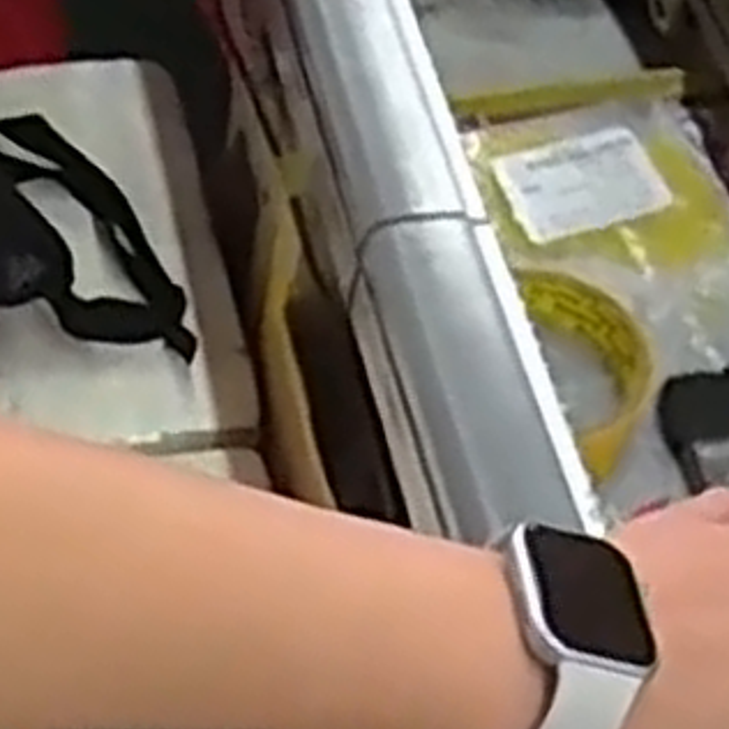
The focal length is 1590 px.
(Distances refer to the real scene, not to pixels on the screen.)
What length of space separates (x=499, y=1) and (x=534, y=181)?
16.0cm

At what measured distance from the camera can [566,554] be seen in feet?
1.428

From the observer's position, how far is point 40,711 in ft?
1.206

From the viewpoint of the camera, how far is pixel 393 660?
0.381 m

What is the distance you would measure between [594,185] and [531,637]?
0.391 meters

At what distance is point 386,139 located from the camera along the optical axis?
2.043ft

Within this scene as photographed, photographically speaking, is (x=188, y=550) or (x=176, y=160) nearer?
(x=188, y=550)

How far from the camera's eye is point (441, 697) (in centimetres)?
38.3

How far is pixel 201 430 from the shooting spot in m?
0.807

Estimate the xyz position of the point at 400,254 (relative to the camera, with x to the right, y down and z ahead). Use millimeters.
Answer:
(13, -41, 595)

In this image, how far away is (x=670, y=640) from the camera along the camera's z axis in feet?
1.378

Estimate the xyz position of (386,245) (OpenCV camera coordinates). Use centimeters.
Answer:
(0.8, -4.5, 59.8)

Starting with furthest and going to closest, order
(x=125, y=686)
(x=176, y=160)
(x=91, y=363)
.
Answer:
(x=176, y=160) → (x=91, y=363) → (x=125, y=686)

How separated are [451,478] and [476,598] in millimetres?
153

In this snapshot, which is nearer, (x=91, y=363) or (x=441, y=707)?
(x=441, y=707)

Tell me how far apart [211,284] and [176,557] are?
1.651 ft

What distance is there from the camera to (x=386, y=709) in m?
0.383

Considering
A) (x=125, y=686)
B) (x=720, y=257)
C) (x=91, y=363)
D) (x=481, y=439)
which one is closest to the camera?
(x=125, y=686)

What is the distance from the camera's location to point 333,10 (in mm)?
667

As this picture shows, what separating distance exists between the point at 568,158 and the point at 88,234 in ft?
0.885

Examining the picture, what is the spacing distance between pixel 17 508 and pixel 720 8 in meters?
0.490

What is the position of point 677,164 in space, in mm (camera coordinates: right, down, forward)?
(146, -93, 753)

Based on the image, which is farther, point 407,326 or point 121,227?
point 121,227
